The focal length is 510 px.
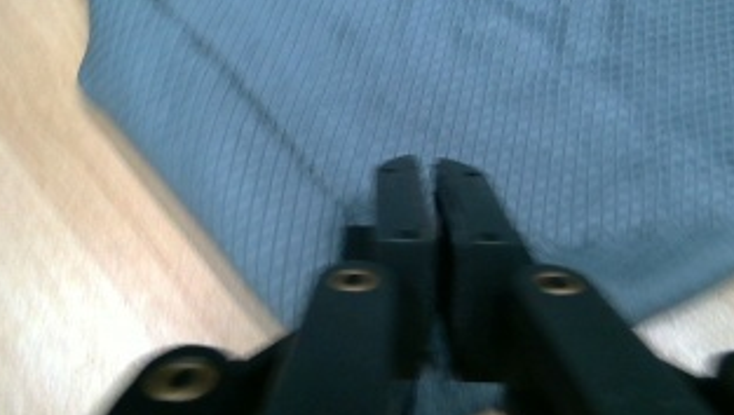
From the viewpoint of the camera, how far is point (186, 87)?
11.2 centimetres

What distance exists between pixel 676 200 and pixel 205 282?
108 millimetres

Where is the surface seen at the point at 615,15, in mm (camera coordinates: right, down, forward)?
(69, -53, 136)

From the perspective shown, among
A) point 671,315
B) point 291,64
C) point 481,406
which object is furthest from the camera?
point 291,64

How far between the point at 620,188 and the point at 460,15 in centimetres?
6.2

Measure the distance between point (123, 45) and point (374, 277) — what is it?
0.298 feet

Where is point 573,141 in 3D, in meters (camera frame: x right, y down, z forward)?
(0.050, -0.016, 0.122)

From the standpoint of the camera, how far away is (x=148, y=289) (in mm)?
112

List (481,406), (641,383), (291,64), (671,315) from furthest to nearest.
1. (291,64)
2. (671,315)
3. (481,406)
4. (641,383)

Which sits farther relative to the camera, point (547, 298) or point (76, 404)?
point (76, 404)

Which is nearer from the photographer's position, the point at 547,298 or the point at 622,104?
the point at 547,298

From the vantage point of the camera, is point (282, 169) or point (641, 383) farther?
point (282, 169)

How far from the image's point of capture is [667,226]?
0.113 meters

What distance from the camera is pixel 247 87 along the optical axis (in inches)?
5.13

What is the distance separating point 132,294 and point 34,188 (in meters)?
0.037

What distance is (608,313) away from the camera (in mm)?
62

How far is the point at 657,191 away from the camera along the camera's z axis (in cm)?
11.7

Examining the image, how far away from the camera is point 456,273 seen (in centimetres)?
7.7

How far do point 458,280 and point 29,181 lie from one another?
0.105 m

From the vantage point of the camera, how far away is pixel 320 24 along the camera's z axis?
137 millimetres

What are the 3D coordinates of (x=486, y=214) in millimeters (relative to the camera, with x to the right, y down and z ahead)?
(19, 1, 82)

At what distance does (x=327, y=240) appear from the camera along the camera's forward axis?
0.313 ft
